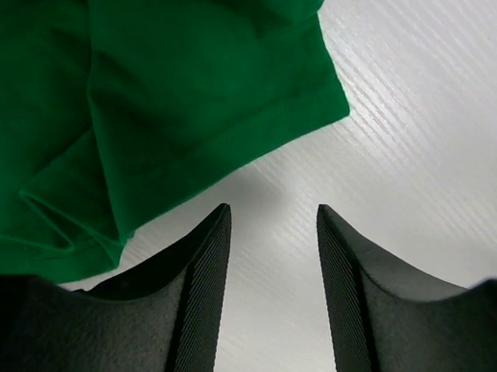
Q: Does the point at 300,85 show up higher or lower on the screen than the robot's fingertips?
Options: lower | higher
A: higher
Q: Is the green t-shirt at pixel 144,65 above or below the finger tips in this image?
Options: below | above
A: above
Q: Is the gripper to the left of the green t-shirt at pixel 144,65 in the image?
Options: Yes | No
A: No
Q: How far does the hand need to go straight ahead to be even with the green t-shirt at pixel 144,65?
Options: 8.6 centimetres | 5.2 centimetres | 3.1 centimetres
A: 5.2 centimetres
